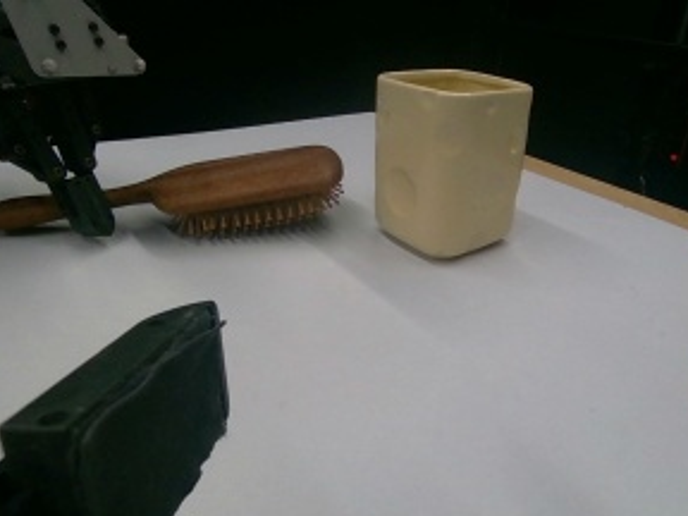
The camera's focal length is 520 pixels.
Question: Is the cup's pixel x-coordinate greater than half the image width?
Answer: yes

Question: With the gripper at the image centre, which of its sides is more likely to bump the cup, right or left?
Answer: right

